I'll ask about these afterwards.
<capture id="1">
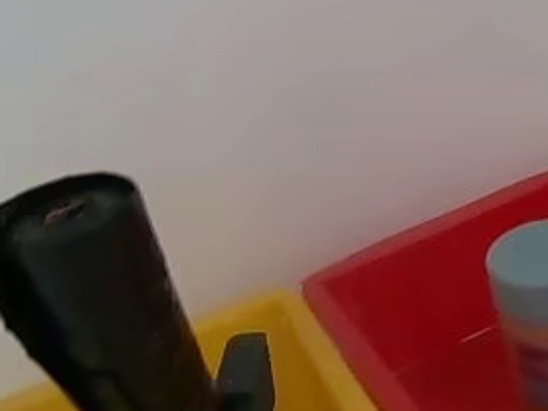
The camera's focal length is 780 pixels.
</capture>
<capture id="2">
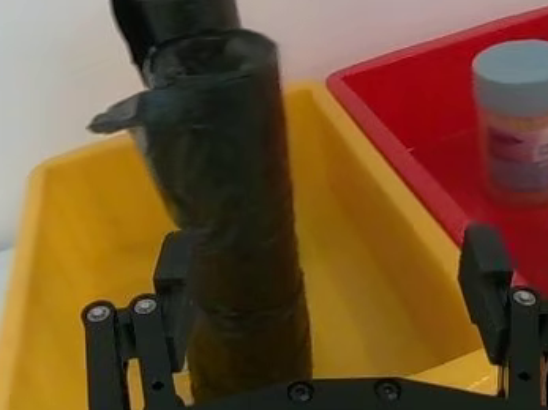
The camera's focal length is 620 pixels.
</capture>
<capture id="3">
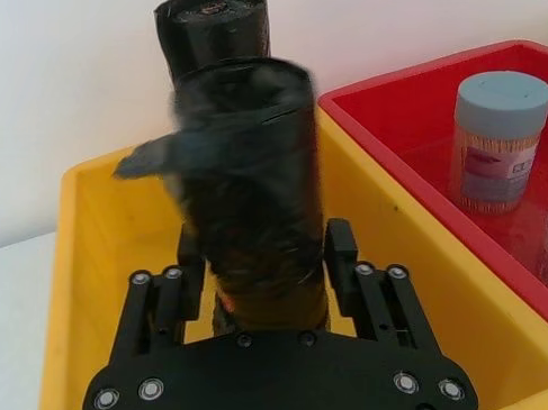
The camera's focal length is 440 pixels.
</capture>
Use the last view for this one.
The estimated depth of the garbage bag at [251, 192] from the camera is four inches.
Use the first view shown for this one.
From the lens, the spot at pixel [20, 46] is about thirteen inches away.
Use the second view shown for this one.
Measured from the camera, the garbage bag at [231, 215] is seven inches away.
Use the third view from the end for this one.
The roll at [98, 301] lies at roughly ten inches from the camera.
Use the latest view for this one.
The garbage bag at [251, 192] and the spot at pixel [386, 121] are ten inches apart.
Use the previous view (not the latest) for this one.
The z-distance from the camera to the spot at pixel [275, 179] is eight inches.
